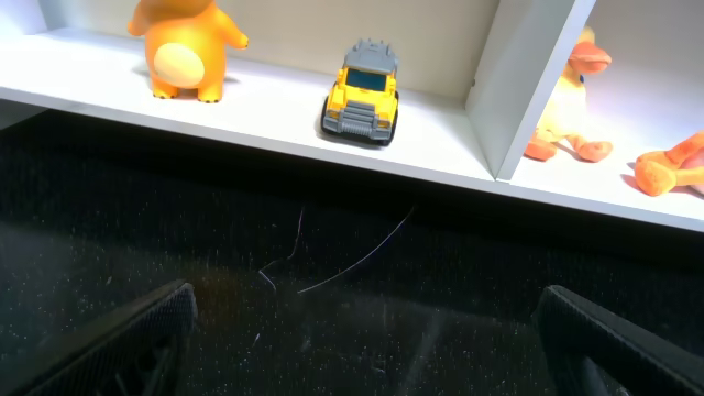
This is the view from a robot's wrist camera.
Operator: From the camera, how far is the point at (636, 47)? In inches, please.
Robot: approximately 14.3 inches
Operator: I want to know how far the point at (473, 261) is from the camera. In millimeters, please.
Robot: approximately 348 millimeters
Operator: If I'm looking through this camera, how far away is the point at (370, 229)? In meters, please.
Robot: approximately 0.364 meters
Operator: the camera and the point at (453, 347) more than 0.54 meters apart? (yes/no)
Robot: no
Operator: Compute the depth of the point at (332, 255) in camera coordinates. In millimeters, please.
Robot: approximately 326 millimeters
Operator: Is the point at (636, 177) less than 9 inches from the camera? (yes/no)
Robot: no
